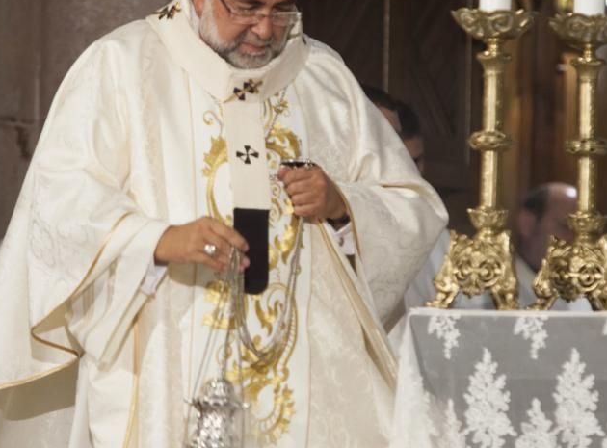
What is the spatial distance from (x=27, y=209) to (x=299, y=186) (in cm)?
79

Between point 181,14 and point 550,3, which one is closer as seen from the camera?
point 181,14

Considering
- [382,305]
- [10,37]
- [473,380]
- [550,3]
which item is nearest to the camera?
[473,380]

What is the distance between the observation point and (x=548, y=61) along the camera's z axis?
23.0 meters

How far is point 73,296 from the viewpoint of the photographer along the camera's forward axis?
8.41 m

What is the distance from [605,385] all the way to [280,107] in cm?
158

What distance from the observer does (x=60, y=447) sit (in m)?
9.35

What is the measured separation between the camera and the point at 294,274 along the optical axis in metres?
8.73

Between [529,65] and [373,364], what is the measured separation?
1435 centimetres

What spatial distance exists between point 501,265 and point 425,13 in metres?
8.09

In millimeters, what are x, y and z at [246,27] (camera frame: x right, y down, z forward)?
(-133, -457, 8602)

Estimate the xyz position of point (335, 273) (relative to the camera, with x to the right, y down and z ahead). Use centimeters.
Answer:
(8, 12, 884)

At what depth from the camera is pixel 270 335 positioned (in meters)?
8.60

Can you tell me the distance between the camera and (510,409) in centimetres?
768

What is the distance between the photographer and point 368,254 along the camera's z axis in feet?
28.9

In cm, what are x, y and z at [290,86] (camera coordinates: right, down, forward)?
(-3, -34, 910)

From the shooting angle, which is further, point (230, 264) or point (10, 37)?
point (10, 37)

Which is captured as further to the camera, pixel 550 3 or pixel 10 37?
pixel 550 3

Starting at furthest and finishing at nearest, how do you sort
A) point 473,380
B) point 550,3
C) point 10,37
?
1. point 550,3
2. point 10,37
3. point 473,380

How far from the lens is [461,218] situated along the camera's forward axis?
18384 millimetres

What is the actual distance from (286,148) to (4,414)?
1.02 metres

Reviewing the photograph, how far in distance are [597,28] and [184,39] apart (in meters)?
1.06

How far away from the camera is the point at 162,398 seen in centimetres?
835
